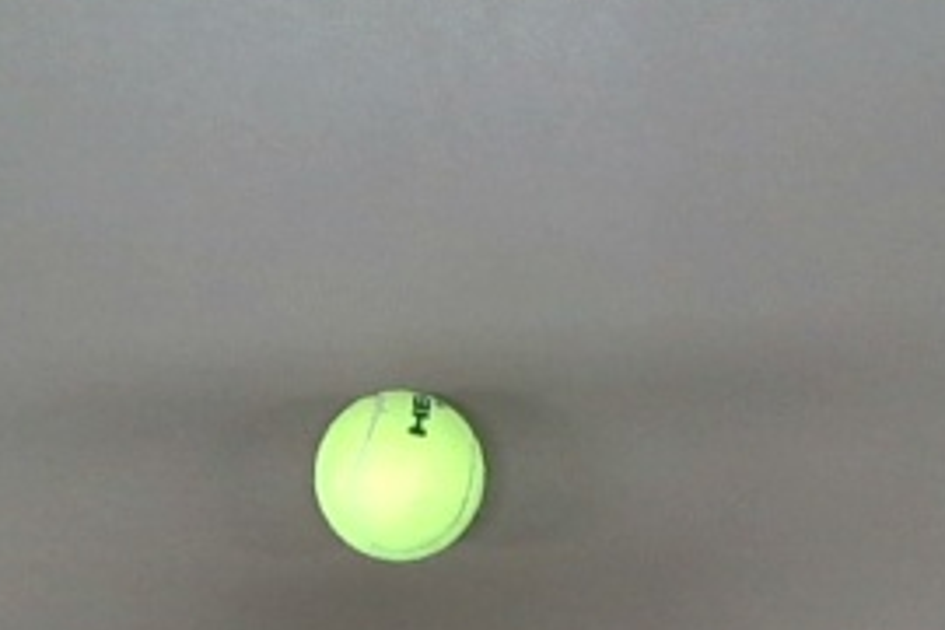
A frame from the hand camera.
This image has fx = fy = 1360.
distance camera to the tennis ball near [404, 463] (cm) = 49.4
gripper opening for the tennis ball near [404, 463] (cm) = 6.2
